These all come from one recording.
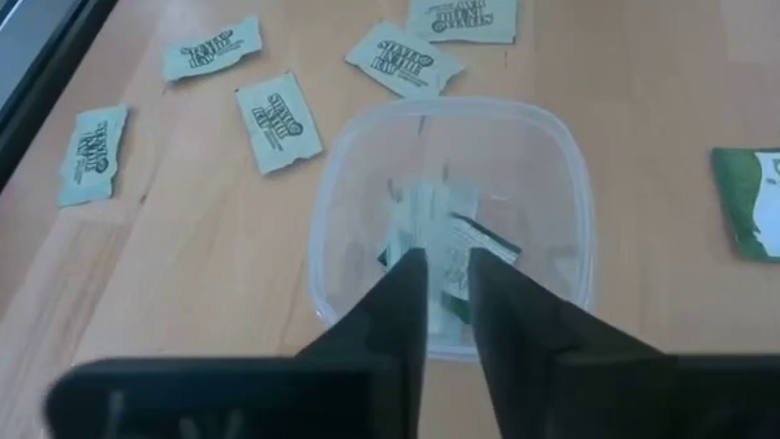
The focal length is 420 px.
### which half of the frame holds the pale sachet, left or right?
left

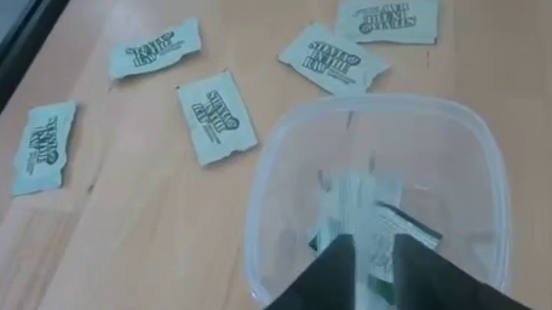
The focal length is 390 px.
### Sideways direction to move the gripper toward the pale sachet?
left

